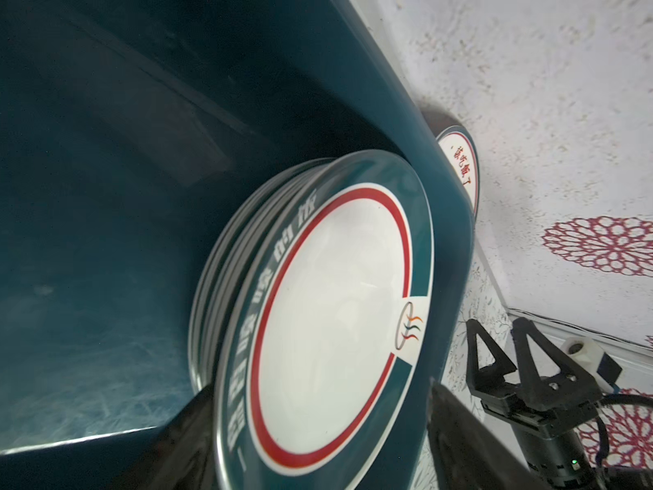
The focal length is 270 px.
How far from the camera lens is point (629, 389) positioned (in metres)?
0.653

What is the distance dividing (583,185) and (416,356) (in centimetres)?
29.0

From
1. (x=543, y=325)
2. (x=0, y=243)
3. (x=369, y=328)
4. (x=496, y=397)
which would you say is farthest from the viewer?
(x=543, y=325)

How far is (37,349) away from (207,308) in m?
0.063

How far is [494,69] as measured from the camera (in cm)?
24.4

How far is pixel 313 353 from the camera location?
148 mm

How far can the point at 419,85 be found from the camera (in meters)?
0.286

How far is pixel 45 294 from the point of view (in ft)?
0.336

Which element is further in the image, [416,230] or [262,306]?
[416,230]

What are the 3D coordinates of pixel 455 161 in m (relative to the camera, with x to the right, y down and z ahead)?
(0.156, -0.095, 0.332)

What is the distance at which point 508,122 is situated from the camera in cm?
28.7

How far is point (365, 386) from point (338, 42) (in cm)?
18.8

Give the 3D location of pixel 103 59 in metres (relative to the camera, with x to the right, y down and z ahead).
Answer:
(-0.084, -0.065, 0.101)

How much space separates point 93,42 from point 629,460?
3.436 feet

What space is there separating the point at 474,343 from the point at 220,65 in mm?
413

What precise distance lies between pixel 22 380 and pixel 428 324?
9.51 inches

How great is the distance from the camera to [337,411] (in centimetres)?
17.0

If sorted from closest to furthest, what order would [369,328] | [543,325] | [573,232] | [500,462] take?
[500,462] < [369,328] < [573,232] < [543,325]

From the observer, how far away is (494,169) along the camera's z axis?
0.357 m

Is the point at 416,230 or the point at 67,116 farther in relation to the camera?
the point at 416,230

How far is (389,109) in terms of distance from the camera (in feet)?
0.425

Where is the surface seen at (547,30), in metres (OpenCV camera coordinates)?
(0.165, -0.150, 0.204)
